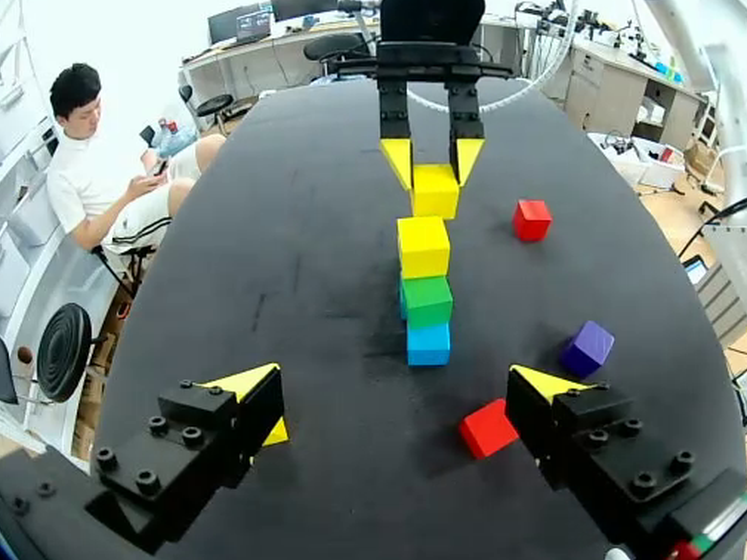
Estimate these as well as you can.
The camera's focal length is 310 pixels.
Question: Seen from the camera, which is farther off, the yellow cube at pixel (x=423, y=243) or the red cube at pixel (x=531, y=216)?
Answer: I'd go with the red cube.

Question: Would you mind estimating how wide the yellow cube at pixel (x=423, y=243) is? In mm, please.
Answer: roughly 31 mm

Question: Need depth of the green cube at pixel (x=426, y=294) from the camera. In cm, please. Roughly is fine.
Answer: Roughly 20 cm from the viewpoint.

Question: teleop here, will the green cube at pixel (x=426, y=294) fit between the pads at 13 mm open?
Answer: no

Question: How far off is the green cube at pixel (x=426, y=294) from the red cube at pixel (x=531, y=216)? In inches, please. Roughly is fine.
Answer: 6 in

